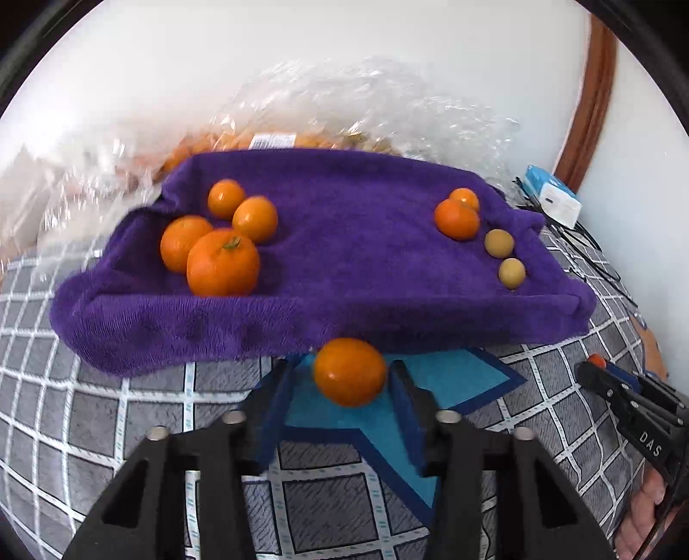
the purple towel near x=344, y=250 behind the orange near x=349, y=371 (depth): 8 centimetres
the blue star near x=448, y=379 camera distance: 13 centimetres
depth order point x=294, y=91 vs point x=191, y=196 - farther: point x=294, y=91
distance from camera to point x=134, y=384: 10 centimetres
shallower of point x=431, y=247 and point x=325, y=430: point x=325, y=430
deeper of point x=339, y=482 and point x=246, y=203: point x=246, y=203
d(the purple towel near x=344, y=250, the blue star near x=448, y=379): 11 centimetres
